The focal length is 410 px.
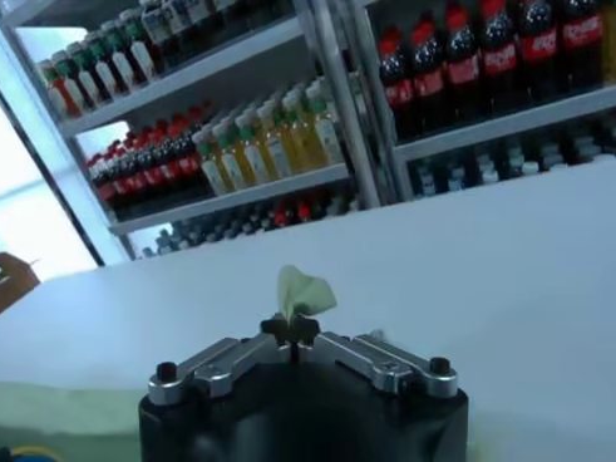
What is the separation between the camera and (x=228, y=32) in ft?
3.118

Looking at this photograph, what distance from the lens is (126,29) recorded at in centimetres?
100.4

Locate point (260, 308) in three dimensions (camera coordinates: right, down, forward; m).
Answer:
(-0.058, 0.093, 0.490)

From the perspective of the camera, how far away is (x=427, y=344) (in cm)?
35.8

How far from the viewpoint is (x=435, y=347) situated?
1.156 feet

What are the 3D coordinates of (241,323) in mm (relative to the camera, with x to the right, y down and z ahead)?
(-79, 108, 475)

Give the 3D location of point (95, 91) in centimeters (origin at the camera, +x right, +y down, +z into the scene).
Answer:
(-58.9, -38.8, 109.6)

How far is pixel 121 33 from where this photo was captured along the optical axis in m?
1.016

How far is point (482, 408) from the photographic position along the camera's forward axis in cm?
29.1

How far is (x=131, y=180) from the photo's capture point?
1180 mm

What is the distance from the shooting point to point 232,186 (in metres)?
1.126

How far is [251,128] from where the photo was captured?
41.71 inches
